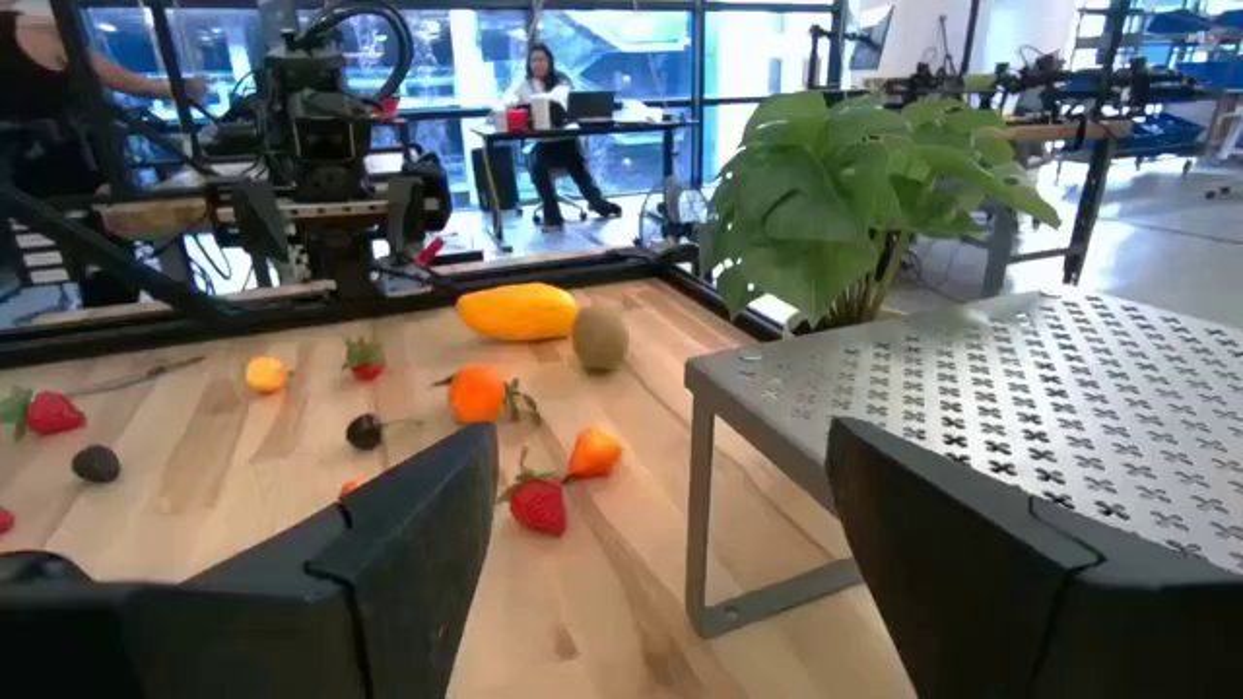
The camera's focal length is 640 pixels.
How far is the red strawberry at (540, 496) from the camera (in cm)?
35.4
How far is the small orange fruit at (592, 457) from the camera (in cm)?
40.2
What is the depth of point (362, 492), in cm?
7.8
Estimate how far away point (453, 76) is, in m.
4.020
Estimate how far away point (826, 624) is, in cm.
29.4
